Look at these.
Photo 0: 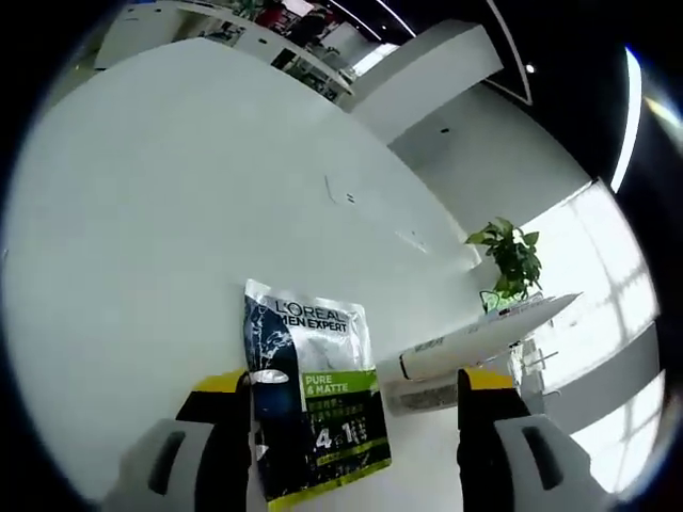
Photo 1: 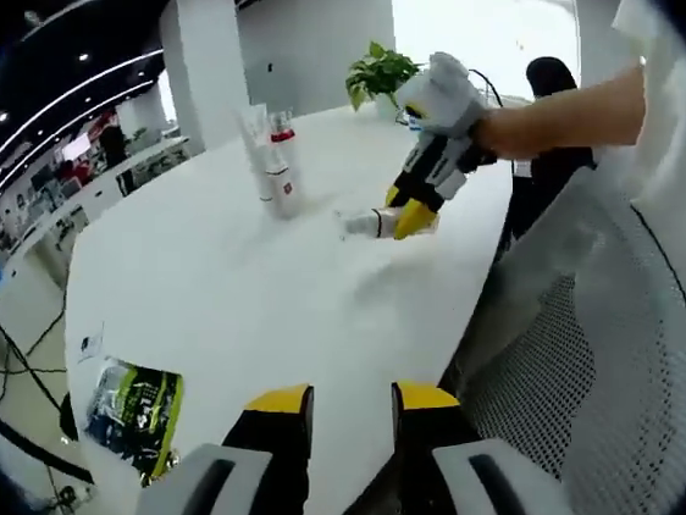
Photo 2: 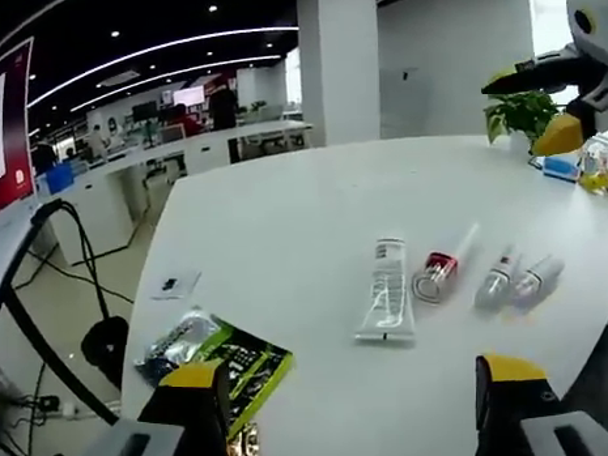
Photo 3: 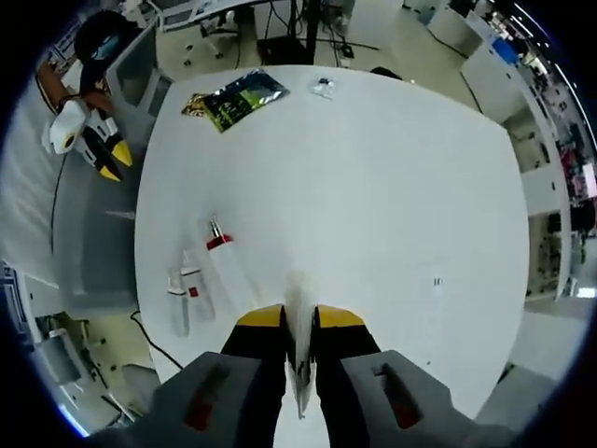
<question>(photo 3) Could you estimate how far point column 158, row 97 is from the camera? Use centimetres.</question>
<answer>The camera is 60.7 cm from point column 158, row 97.</answer>
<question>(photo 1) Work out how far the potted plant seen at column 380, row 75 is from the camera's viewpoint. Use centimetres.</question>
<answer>It's 90.3 cm away.</answer>
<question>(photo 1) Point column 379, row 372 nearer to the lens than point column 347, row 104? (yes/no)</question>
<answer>yes</answer>
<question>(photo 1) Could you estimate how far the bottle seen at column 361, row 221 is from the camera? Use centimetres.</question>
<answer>It's about 25.8 cm away.</answer>
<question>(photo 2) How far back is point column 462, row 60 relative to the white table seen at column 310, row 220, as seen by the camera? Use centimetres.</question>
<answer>Something like 169.5 cm.</answer>
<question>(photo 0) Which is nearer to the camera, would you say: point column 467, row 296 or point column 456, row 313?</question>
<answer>Point column 456, row 313.</answer>
